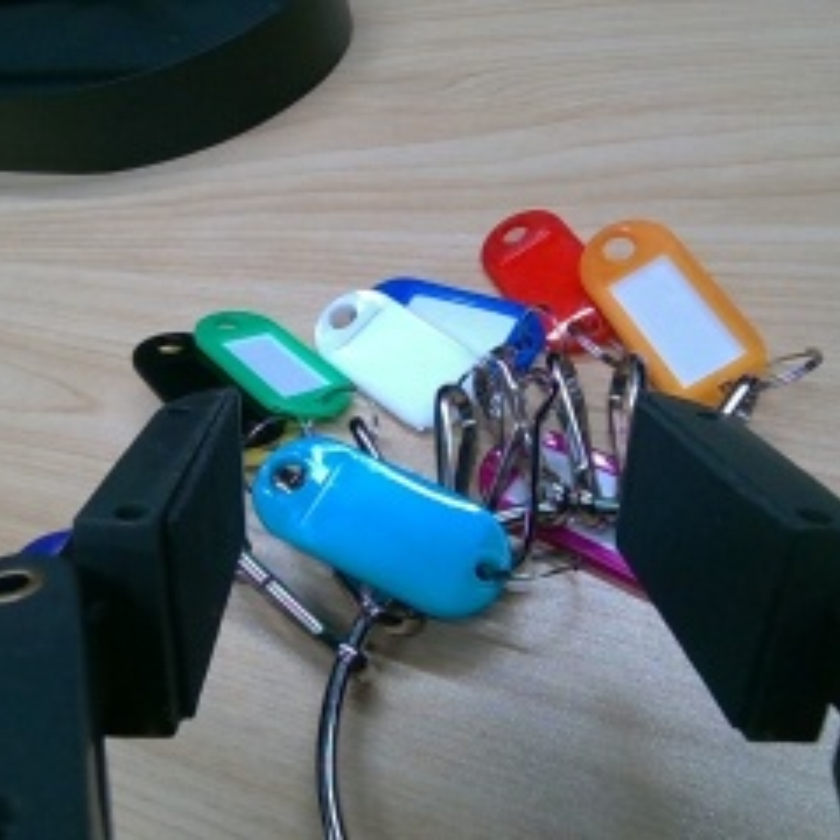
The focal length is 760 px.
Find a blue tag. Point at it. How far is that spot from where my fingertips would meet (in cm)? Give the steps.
Where the fingertips would meet: at (429, 464), depth ≈ 11.2 cm
Blue tag: at (362, 516), depth ≈ 13.2 cm
Ahead = object depth - fingertip depth = 13.2 - 11.2 = 2.0 cm
Right of the fingertips ≈ -1.0 cm
Down from the fingertips ≈ 1.0 cm
Total distance = √(ahead² + right² + down²) = √(2.0² + (-1.0)² + 1.0²) = 2.4 cm
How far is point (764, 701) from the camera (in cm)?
7.4
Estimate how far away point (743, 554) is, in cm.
7.5
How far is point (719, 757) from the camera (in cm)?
11.5
